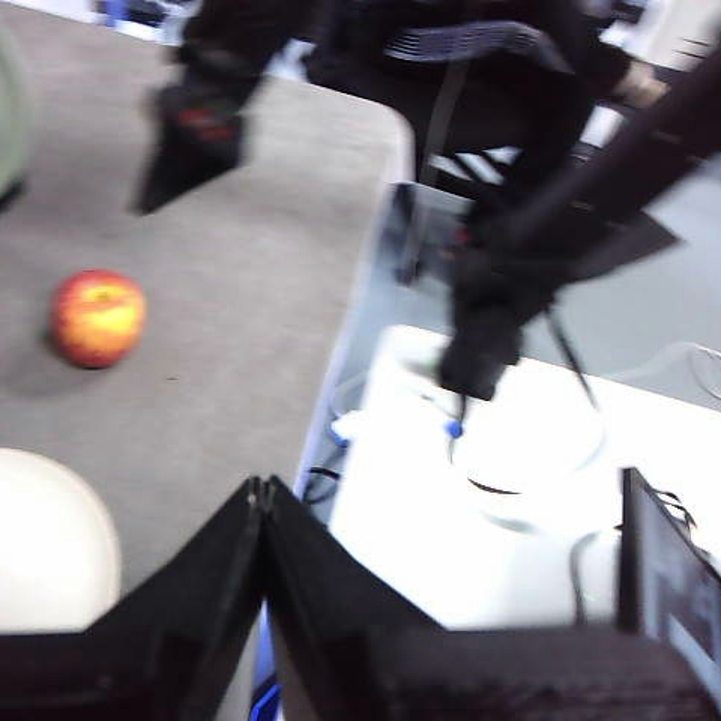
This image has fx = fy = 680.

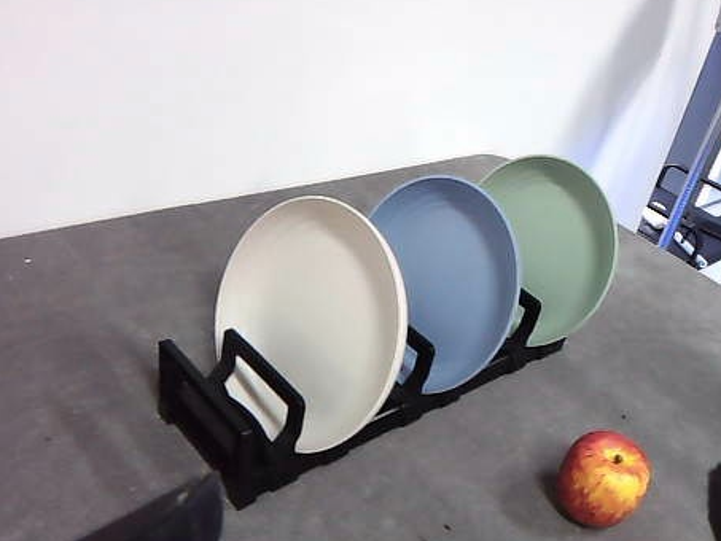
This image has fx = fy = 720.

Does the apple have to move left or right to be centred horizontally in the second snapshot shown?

Left

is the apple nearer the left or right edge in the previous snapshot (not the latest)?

Left

